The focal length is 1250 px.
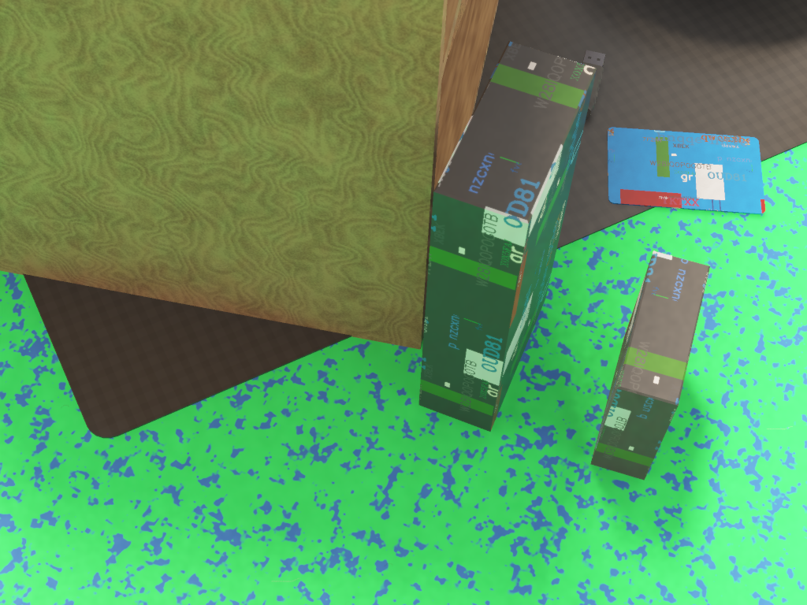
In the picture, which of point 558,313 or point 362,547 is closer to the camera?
point 362,547

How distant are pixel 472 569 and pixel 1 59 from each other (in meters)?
0.302

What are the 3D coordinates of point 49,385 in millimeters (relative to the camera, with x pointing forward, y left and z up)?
(619, 176, -41)

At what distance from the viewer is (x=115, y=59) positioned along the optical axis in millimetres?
491

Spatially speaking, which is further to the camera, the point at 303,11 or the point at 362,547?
the point at 362,547

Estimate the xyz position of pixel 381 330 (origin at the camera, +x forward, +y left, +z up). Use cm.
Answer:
(62.6, 1.1, -1.4)

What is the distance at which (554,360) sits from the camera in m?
0.633

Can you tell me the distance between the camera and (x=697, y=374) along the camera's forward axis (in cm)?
63.0

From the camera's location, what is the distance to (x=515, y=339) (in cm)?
56.8

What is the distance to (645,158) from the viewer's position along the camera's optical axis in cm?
70.0

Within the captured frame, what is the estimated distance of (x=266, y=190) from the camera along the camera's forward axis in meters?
0.544

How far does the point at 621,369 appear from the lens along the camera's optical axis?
550 mm

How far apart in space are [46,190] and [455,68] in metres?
0.257

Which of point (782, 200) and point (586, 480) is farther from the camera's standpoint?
point (782, 200)

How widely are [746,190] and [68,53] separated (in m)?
0.379

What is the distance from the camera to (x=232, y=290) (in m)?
0.622

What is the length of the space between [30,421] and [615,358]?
29.3cm
